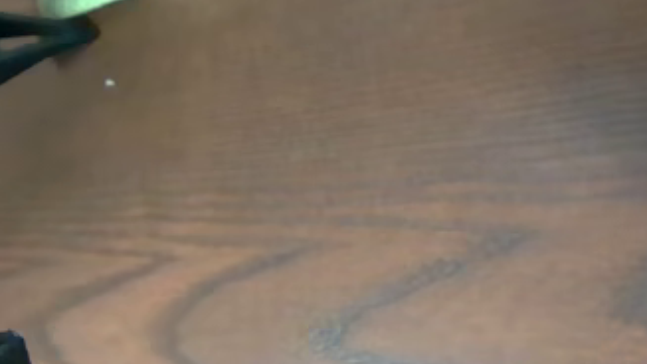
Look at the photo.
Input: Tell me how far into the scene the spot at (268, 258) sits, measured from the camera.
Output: 34.4 cm
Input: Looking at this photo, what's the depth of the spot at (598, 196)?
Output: 28.2 cm
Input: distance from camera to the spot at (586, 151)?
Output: 28.9 cm
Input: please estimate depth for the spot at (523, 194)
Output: 29.6 cm
